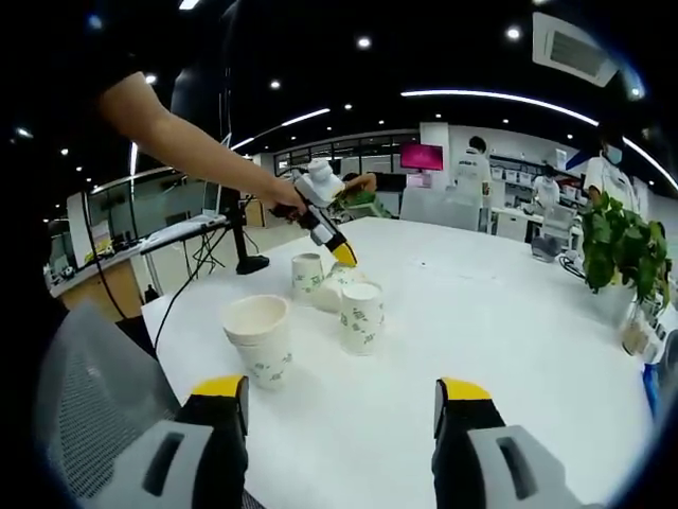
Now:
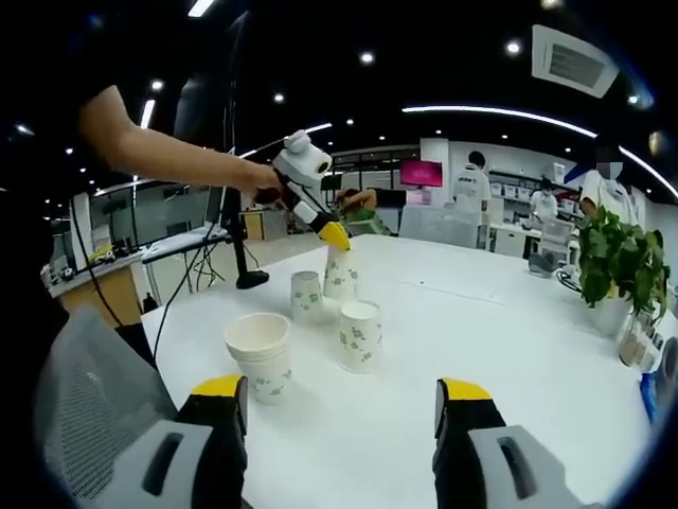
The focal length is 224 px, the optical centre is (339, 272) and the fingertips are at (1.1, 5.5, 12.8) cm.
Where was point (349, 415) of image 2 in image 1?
[350, 398]
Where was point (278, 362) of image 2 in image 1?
[278, 345]
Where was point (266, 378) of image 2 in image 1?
[266, 362]
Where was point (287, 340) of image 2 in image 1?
[287, 323]
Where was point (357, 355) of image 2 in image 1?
[359, 337]
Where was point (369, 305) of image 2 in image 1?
[371, 286]
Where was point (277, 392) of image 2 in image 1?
[276, 377]
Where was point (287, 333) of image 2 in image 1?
[287, 315]
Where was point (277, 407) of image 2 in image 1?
[276, 392]
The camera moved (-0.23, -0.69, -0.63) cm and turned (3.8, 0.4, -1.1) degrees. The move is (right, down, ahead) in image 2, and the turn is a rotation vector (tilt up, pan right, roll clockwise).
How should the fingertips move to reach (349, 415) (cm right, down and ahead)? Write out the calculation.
Same point in image 1: (350, 398)
Lens distortion: too large to triangulate
Estimated depth ~ 22.0 cm
Right of the camera ~ 1.1 cm
Down from the camera ~ 16.4 cm
Offset = (right, down, depth) - fingertips = (1.1, 16.4, 22.0) - (1.1, 5.5, 12.8) = (0.0, 10.9, 9.2) cm
If I closed now, would that point be between the fingertips? no
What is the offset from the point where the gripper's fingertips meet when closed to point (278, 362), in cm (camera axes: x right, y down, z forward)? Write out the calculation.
Same point in image 1: (278, 345)
Lens distortion: small
Without the rotation = (278, 345) rotated by (-3.8, -0.4, 1.1) degrees = (273, 361)
Disparity in x = 273 - 278 = -5 px, too small to triangulate
Estimated depth ~ 21.0 cm
Right of the camera ~ -6.3 cm
Down from the camera ~ 9.2 cm
Offset = (right, down, depth) - fingertips = (-6.3, 9.2, 21.0) - (1.1, 5.5, 12.8) = (-7.4, 3.7, 8.2) cm
If I closed now, would that point be between the fingertips? no
